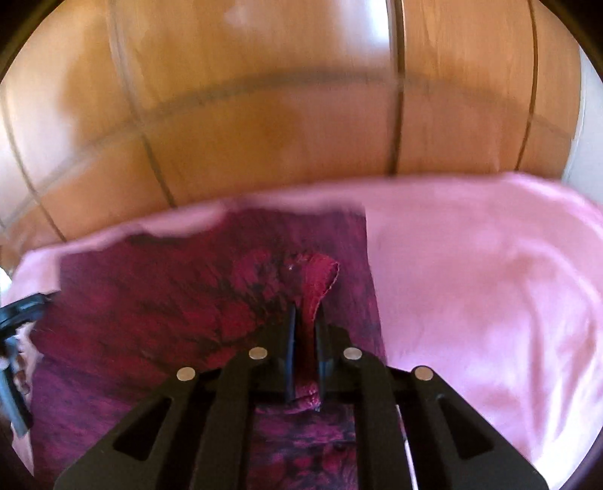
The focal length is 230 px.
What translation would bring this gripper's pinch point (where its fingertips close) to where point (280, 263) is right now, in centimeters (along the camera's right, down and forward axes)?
(-1.6, -2.8, 4.1)

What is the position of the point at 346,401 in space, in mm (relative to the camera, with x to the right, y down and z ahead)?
(14, 46, 60)

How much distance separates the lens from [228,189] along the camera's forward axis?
0.390 m

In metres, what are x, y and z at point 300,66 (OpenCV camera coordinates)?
(0.000, -0.263, 0.254)

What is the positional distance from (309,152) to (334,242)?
22.6cm

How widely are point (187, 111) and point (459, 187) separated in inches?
18.66

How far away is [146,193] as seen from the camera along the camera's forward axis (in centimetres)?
37.2

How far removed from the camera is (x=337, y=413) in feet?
0.328

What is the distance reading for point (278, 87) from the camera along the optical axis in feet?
0.903

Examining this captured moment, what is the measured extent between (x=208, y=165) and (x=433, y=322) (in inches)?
15.22

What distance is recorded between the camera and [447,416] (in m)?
0.045

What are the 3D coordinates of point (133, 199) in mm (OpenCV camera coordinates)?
(-341, -106, 376)

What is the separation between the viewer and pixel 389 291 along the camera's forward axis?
206 mm

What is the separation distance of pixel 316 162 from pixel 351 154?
0.201 ft

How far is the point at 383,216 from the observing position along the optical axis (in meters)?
0.286

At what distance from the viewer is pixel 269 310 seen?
150 millimetres

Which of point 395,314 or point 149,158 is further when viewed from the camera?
point 149,158

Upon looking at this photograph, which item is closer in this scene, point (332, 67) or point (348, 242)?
point (348, 242)

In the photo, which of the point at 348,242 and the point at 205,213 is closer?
the point at 348,242

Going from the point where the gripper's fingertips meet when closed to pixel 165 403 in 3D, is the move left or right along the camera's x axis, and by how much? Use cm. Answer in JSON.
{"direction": "left", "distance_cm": 4.1}

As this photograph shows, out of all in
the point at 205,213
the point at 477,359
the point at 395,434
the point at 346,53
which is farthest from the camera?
the point at 205,213

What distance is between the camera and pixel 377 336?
149 millimetres

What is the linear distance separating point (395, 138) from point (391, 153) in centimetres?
2.9

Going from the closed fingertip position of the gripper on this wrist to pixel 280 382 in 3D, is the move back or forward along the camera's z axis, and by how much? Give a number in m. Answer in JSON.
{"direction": "back", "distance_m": 0.065}

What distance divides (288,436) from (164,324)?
12.1cm

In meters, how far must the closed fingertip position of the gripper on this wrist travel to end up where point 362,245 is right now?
0.085

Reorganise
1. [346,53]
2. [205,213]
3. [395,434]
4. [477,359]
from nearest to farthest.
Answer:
1. [395,434]
2. [477,359]
3. [346,53]
4. [205,213]
